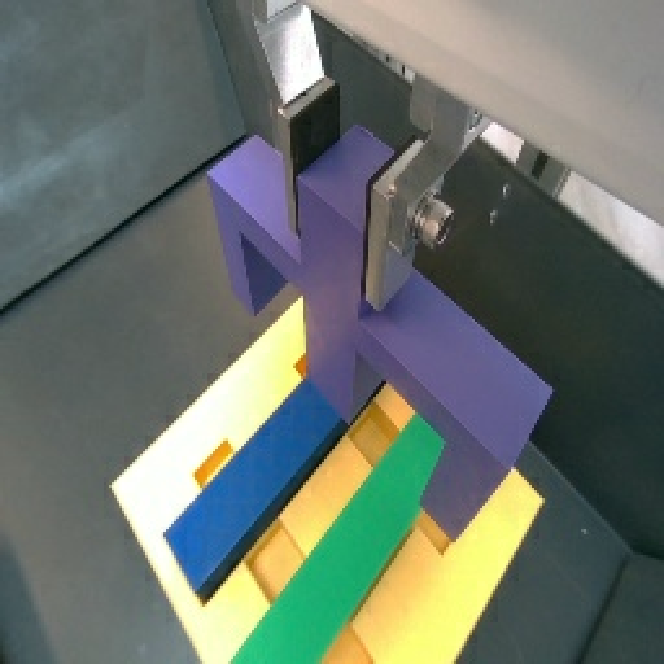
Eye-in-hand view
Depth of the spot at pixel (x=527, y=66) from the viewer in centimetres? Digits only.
6.4
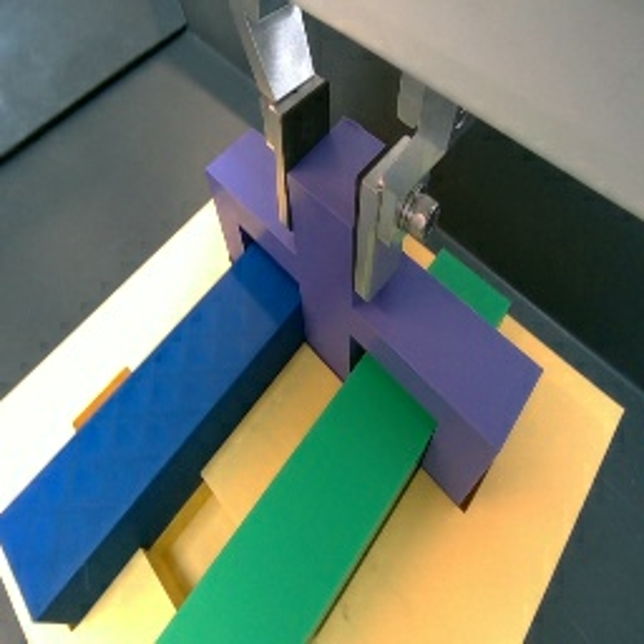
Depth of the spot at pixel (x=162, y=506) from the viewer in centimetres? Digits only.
16.8
